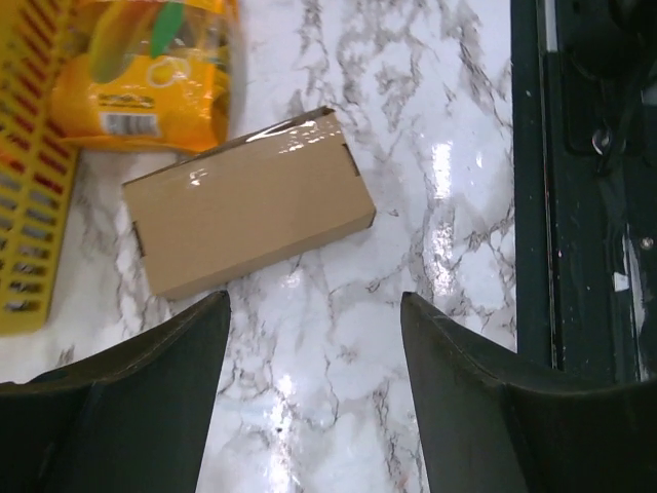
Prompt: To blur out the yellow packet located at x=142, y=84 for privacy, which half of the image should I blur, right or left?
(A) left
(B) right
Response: A

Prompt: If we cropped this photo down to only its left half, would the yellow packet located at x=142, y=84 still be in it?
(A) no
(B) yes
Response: B

